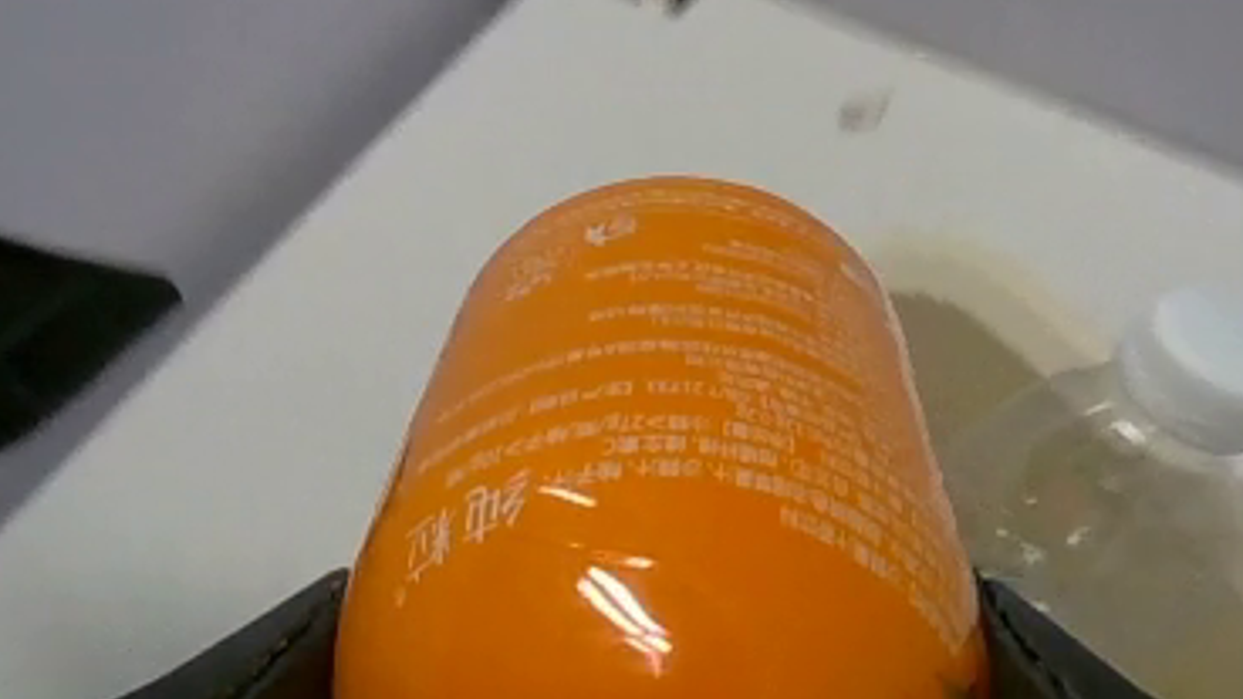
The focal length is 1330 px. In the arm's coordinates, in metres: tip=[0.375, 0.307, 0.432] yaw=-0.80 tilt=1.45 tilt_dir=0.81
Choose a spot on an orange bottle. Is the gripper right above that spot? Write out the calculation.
Orange bottle: pixel (663, 697)
Going straight down, the gripper lands at: (671, 603)
Gap right in the image: about 0.012 m
Gap up in the image: about -0.027 m
Image right, in the arm's axes = (cos(yaw), sin(yaw)) = (cos(-0.80), sin(-0.80)) = (0.697, -0.717)
Image up, in the arm's axes = (-sin(yaw), cos(yaw)) = (0.717, 0.697)
Move = gap right * image right + gap up * image up = 0.012 * (0.697, -0.717) + (-0.027) * (0.717, 0.697) = (-0.011, -0.027) m
New position = tip + move = (0.375, 0.307) + (-0.011, -0.027) = (0.364, 0.280) m
Distance to move = sqrt((-0.011)^2 + (-0.027)^2) = 0.029 m
Lined up (within 0.02 m)? 0.029 >= 0.02, so no
